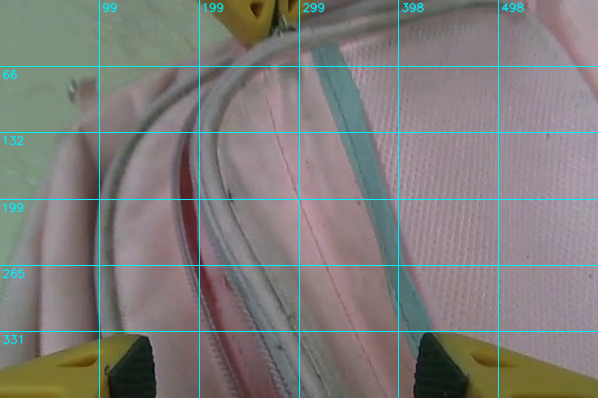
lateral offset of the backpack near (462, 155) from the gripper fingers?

2.2 in right

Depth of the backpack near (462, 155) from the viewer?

6.8 in

